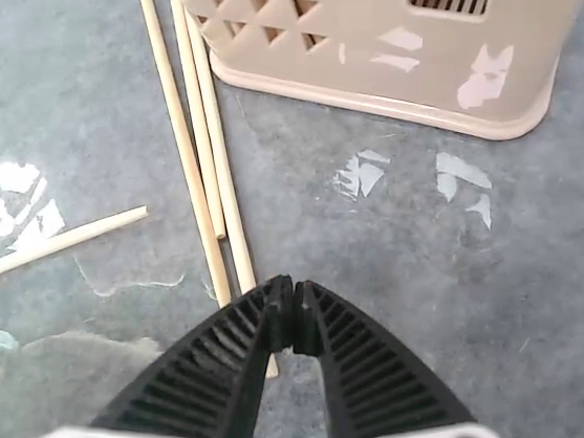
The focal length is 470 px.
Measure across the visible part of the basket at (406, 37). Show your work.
Real size ≈ 13.3 cm
Edge pixels: (212, 51), (560, 51)
Size in pixels = 560 - 212 = 348 px
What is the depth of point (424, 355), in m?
0.159
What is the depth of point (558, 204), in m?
0.172
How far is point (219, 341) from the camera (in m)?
0.105
